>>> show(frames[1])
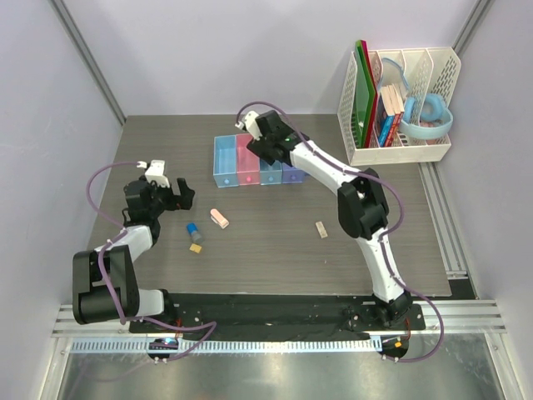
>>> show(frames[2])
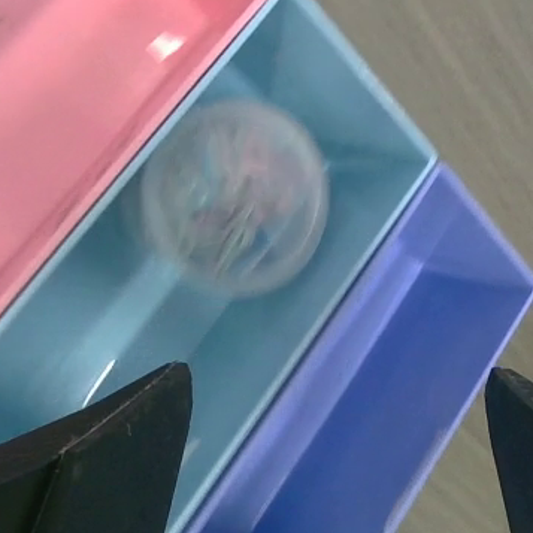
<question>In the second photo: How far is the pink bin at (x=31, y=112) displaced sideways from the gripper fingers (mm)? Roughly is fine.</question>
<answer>My estimate is 102 mm left.</answer>
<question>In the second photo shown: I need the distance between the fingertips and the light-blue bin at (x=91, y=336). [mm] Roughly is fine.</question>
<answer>That's about 111 mm.</answer>
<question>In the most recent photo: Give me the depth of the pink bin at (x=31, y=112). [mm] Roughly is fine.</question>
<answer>It's 192 mm away.</answer>
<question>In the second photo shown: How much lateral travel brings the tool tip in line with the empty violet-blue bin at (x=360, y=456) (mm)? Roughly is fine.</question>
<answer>8 mm right to line up with the empty violet-blue bin at (x=360, y=456).</answer>
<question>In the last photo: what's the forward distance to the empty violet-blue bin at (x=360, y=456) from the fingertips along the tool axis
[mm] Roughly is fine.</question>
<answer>The empty violet-blue bin at (x=360, y=456): 26 mm.</answer>
